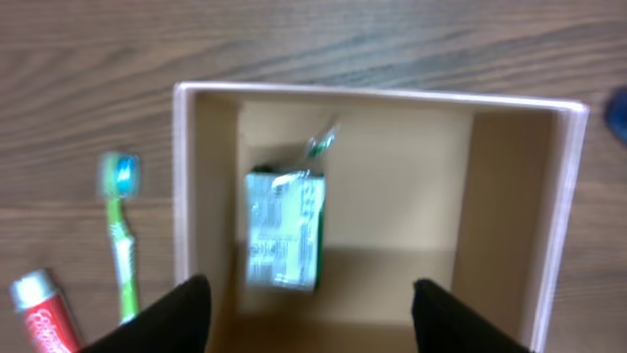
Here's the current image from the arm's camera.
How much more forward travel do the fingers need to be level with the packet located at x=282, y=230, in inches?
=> 4.8
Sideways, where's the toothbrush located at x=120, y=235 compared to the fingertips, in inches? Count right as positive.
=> -6.4
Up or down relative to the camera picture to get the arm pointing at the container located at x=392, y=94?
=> up
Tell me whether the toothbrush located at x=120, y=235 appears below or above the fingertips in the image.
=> above
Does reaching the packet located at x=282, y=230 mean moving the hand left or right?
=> left
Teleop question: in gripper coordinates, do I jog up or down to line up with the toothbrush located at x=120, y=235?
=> down
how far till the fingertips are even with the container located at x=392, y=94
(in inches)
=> 3.2
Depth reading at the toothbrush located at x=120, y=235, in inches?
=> 10.4
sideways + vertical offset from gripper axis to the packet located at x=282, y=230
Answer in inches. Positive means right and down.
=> -0.9, 2.6
